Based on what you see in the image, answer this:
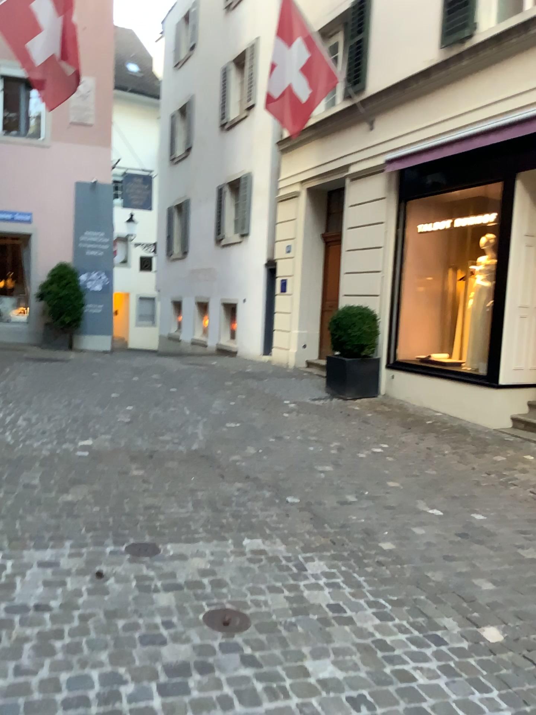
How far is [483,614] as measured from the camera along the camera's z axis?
9.50ft

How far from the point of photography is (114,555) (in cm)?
303

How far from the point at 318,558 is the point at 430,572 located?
2.05 feet

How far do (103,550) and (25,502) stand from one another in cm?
81

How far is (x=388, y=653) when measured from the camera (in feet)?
7.99

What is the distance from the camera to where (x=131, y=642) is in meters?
2.29

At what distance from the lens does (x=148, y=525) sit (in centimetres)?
348

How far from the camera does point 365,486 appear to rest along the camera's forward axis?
477 cm

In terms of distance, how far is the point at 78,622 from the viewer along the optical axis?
93.7 inches

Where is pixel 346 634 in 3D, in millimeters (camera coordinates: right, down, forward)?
(340, 1221, 2547)

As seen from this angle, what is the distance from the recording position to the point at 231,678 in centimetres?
215

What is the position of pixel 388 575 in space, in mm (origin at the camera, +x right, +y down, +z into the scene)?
(651, 1212, 3186)

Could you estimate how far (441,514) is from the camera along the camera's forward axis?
4.30m

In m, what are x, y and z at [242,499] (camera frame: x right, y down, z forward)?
(-0.17, 1.05, 4.14)
